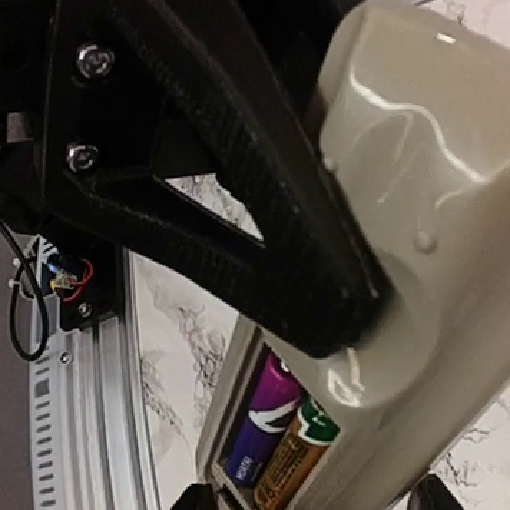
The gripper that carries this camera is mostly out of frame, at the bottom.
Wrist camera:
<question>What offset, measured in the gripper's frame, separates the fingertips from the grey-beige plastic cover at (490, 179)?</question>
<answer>Right: 0.7 in, up: 2.9 in and back: 0.5 in.</answer>
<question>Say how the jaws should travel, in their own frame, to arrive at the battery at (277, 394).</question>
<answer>Left: 0.3 in, up: 1.0 in and forward: 0.2 in.</answer>
